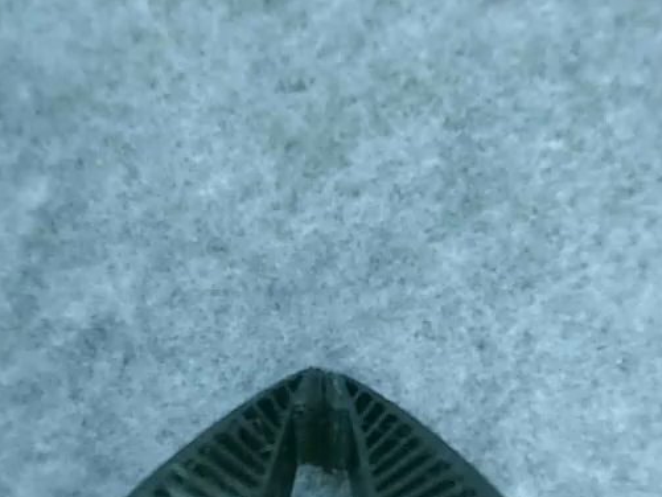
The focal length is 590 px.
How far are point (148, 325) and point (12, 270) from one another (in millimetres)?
31

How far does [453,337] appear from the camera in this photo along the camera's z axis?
0.115 metres

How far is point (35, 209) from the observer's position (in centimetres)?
12.5

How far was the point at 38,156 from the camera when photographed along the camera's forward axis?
12.4 centimetres

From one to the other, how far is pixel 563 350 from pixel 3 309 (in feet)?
0.372

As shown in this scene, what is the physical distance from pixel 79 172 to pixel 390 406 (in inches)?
3.03

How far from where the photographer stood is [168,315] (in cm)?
12.2

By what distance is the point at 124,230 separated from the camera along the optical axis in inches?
4.82

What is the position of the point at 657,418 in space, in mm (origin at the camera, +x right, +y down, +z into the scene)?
(62, 32, 109)

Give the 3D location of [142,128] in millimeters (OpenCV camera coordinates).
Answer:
(-37, -24, 121)

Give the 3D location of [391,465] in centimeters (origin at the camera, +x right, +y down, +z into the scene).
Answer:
(1.0, 3.5, 9.4)

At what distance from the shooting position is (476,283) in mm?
114

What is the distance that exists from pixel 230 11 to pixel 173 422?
0.082 metres

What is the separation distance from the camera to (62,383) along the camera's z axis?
125mm

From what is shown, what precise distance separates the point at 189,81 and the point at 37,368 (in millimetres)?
67

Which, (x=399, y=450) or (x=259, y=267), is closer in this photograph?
(x=399, y=450)

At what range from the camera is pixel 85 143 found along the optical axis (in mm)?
123

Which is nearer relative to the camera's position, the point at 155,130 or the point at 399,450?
the point at 399,450

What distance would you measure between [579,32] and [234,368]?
91 millimetres

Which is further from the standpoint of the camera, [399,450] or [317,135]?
[317,135]

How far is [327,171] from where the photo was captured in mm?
116
